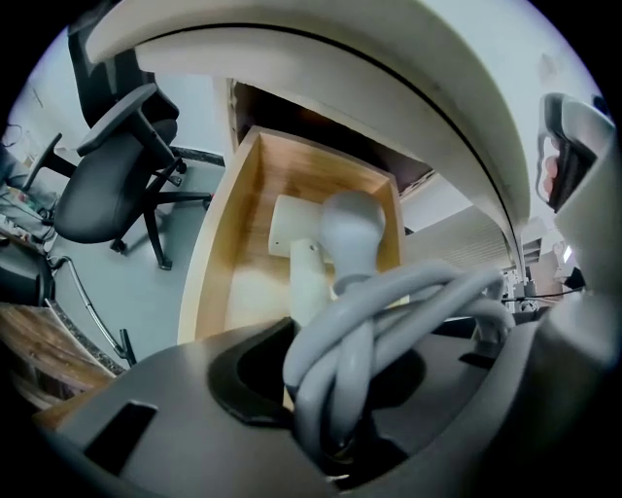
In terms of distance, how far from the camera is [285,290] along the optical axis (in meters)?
0.207

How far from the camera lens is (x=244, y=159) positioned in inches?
5.23

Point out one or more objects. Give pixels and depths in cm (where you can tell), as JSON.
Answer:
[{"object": "open wooden drawer", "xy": [219, 244], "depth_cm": 12.0}, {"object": "hair dryer", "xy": [352, 227]}]

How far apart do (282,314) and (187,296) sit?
0.431 ft

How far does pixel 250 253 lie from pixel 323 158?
169 mm

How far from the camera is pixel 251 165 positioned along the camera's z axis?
0.162 meters

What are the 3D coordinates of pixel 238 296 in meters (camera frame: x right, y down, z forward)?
(-0.101, 0.067, 0.186)

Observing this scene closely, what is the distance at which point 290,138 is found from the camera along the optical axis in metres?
0.158

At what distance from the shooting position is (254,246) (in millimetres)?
210

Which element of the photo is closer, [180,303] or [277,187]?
[277,187]

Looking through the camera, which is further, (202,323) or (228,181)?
(228,181)

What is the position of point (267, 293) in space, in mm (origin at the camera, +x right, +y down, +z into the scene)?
(-62, 65, 199)

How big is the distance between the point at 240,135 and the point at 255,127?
0.021 meters

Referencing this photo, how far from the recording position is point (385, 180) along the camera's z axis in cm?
19.9

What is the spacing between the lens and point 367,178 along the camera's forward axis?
0.201 meters

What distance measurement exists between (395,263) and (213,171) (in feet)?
3.307

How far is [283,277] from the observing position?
0.695ft

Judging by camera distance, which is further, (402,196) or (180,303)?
(180,303)
